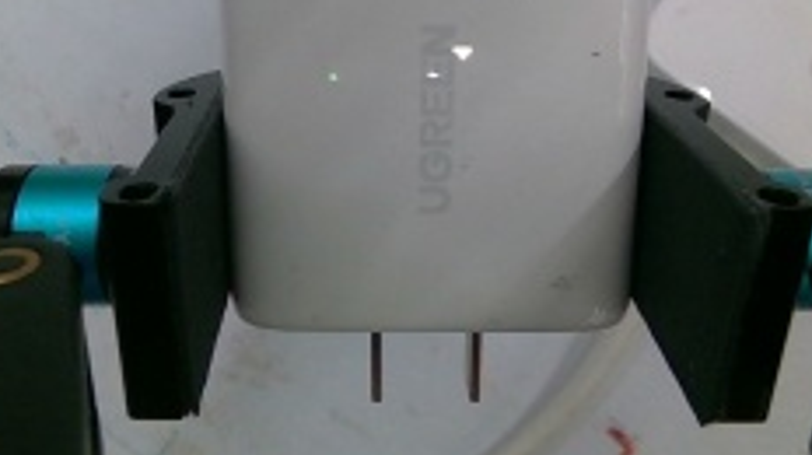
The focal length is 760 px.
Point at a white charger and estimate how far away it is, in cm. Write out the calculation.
Position in the image: (439, 5)
Edges: (225, 108), (642, 108)
Size in the image = 642 - 225 = 417 px
True size ~ 5.0 cm
Depth = focal length * true size / size in the image = 760 * 5.0 / 417 = 9.1 cm
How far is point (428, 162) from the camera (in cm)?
9.2
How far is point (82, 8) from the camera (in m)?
0.219
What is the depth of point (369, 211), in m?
0.094
